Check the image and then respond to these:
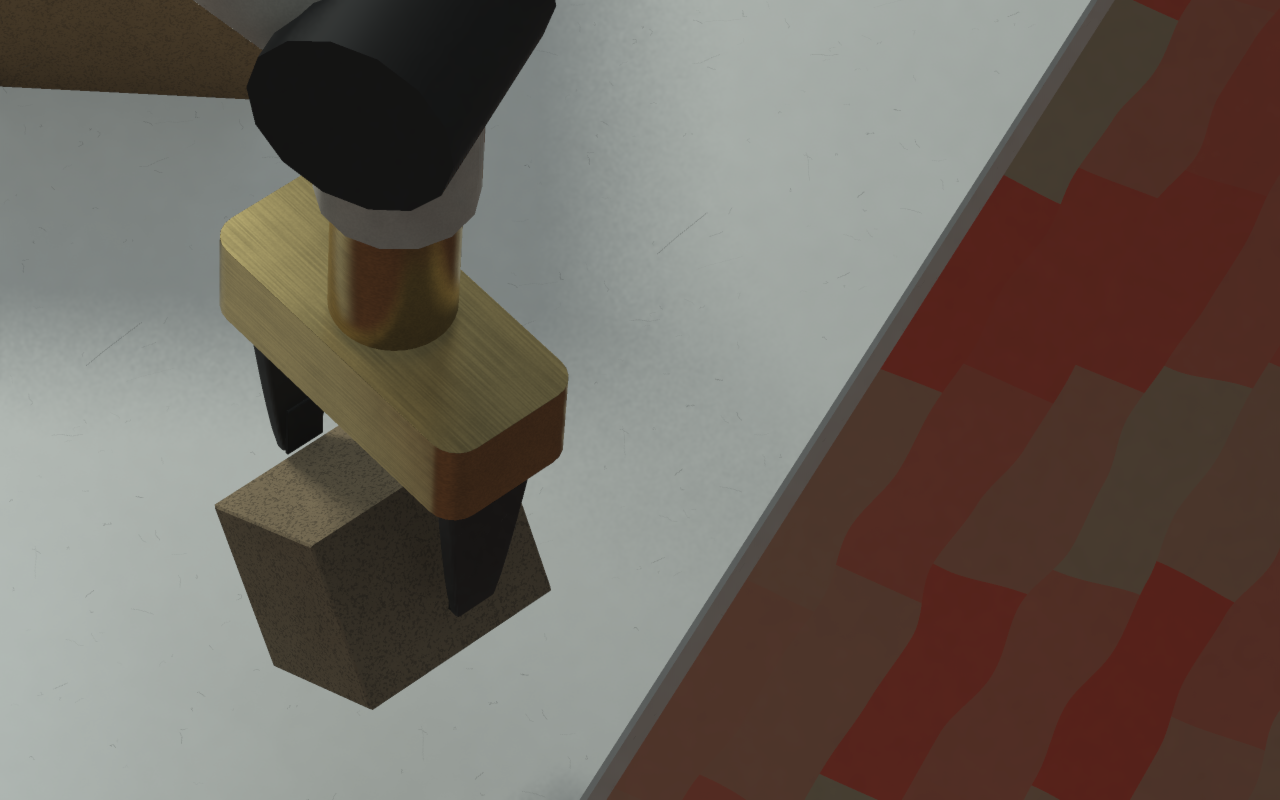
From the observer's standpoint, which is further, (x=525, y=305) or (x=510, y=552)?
(x=525, y=305)

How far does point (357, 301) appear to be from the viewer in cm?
193.0

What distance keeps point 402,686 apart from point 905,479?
4.411 ft

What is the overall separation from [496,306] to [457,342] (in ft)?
0.070

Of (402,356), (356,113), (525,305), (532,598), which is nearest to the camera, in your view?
(356,113)

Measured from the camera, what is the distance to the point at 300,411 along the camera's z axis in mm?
2058

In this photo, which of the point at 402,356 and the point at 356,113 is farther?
the point at 402,356

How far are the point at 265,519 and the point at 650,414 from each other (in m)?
0.265

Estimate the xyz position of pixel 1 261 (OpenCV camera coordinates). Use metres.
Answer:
(-0.258, -0.056, 2.280)

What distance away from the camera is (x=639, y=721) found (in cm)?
217.0

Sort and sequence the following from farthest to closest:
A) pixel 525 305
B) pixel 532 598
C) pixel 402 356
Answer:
pixel 525 305
pixel 532 598
pixel 402 356

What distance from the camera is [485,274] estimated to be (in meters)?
2.297

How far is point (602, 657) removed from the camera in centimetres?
218.1

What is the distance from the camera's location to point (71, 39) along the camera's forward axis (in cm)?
231.7

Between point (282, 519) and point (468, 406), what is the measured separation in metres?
0.126

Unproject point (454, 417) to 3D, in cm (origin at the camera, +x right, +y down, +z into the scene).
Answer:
(-6.3, 0.6, 193.2)

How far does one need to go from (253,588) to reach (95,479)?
168 mm

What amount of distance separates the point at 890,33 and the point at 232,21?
1.998ft

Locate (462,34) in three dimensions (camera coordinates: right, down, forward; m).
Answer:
(-0.057, -0.118, 1.826)

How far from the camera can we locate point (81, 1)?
7.544 ft

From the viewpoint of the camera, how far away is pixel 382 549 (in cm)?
202.8

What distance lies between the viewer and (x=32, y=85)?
7.672 feet

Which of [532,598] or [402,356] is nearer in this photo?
[402,356]
